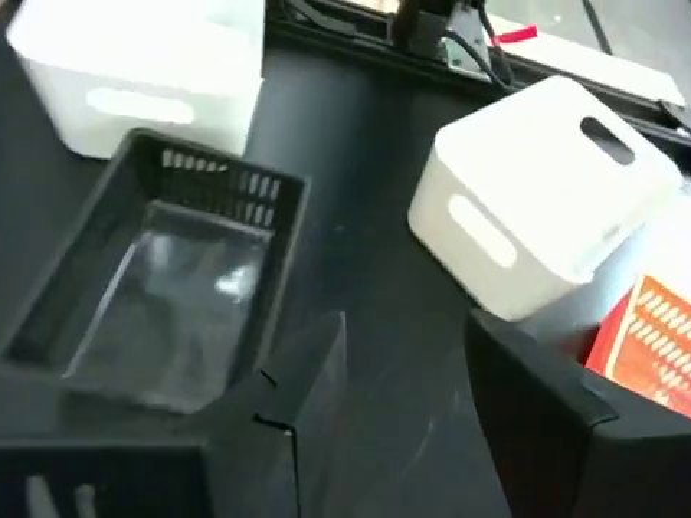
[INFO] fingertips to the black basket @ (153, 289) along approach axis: 7 inches.
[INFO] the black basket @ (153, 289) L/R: Left.
